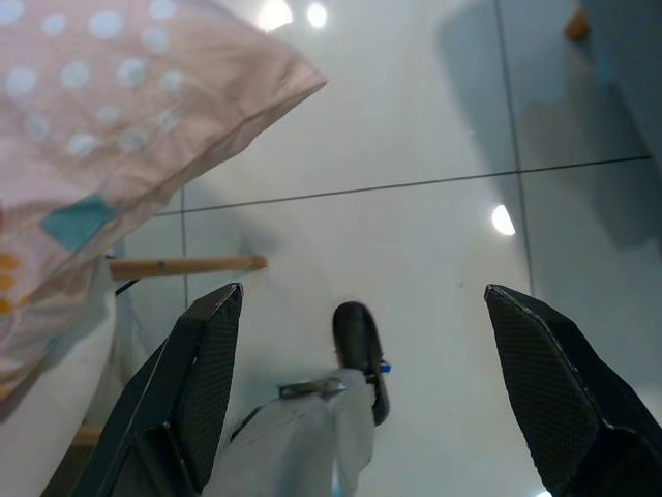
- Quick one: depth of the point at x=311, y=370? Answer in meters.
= 0.684
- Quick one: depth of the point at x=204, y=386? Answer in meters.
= 0.081
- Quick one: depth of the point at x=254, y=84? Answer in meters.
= 0.301
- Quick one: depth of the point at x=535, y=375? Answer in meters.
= 0.087
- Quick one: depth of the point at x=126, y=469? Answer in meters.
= 0.063
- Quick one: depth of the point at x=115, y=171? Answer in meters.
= 0.283
